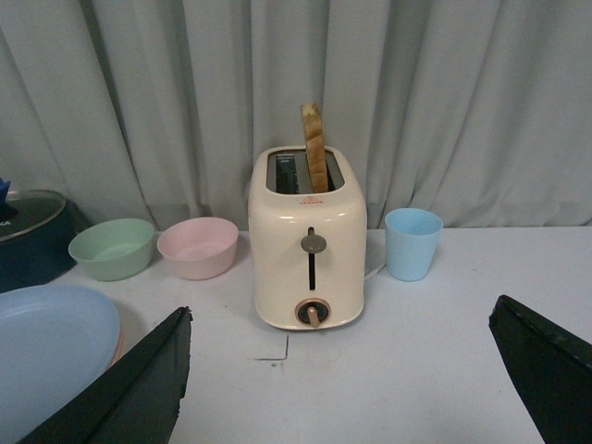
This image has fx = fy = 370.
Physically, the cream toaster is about eight inches in length.
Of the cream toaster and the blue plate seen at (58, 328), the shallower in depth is the cream toaster.
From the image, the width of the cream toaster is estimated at five inches.
